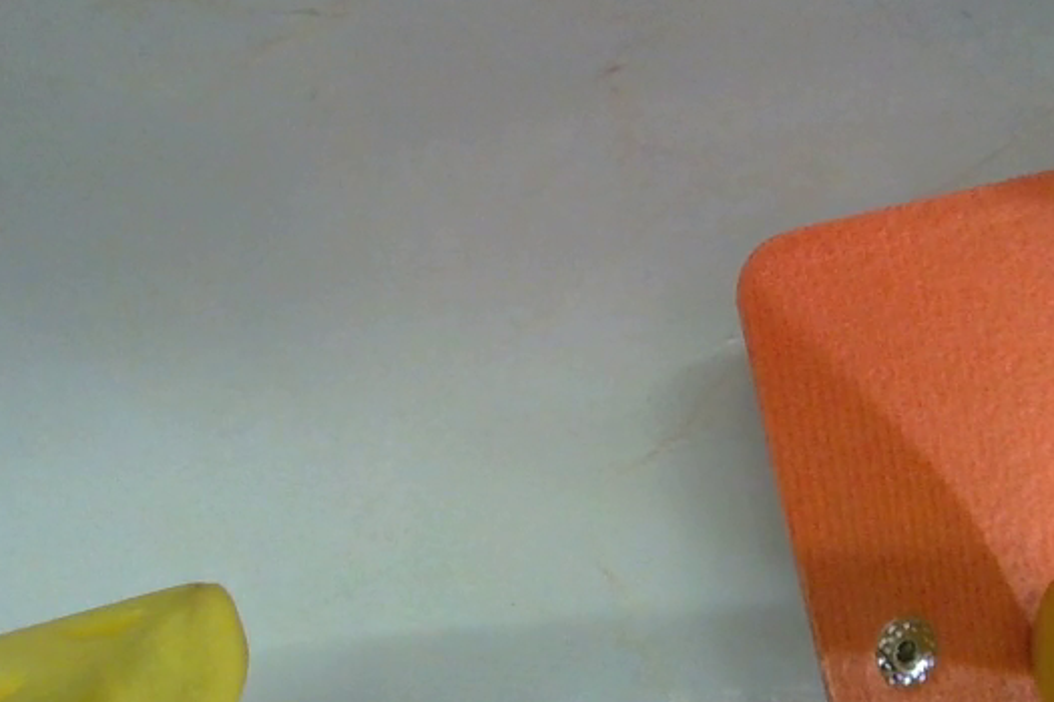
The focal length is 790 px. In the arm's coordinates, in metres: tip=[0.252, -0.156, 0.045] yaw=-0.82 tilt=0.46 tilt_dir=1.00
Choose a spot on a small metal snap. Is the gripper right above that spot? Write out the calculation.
Small metal snap: at (908, 642)
Going straight down, the gripper lands at: (658, 549)
Gap right in the picture ≈ 0.032 m
Gap up in the picture ≈ -0.001 m
Picture right, in the arm's axes = (cos(yaw), sin(yaw)) = (cos(-0.82), sin(-0.82)) = (0.682, -0.731)
Picture up, in the arm's axes = (-sin(yaw), cos(yaw)) = (0.731, 0.682)
Move = gap right × picture right + gap up × picture up = 0.032 × (0.682, -0.731) + (-0.001) × (0.731, 0.682) = (0.021, -0.024) m
Target = tip + move = (0.252, -0.156) + (0.021, -0.024) = (0.273, -0.180) m
Length of the move = √(0.021² + (-0.024)²) = 0.032 m
Lined up (within 0.02 m)? 0.032 ≥ 0.02, so no
